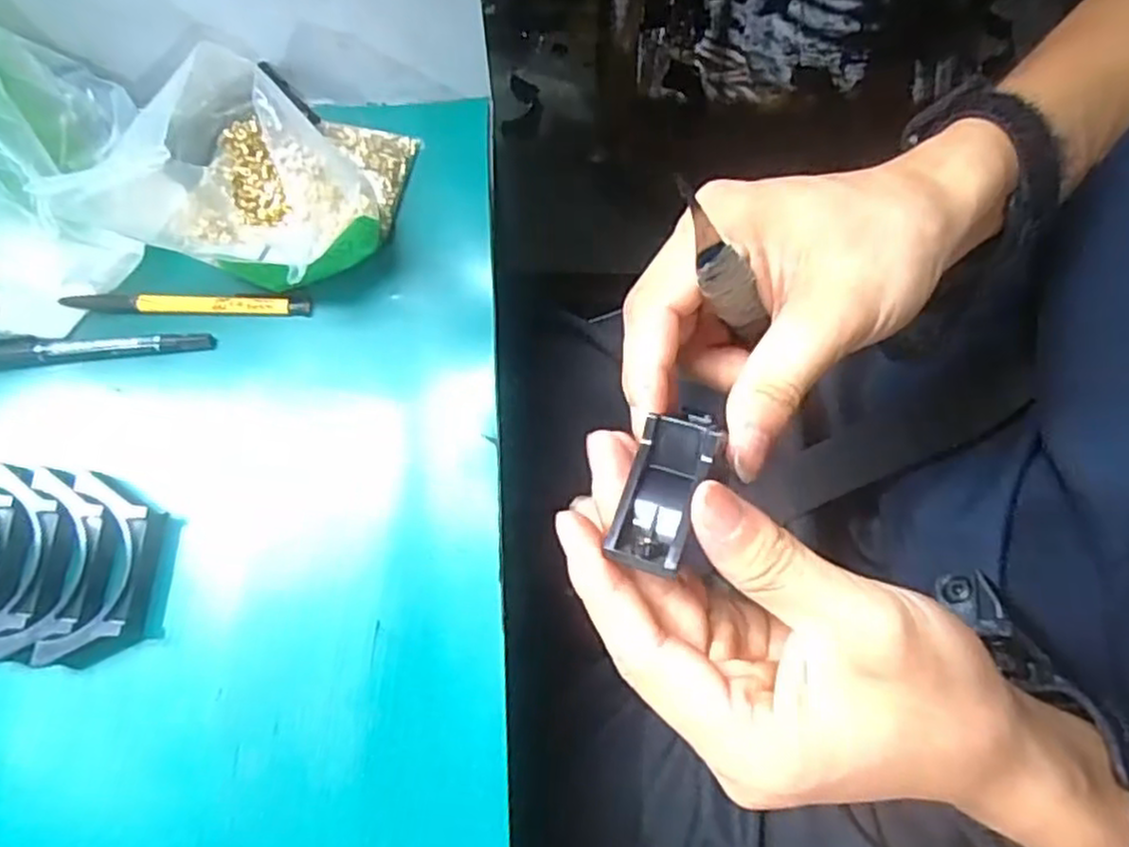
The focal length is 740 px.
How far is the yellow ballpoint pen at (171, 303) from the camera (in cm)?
42.0
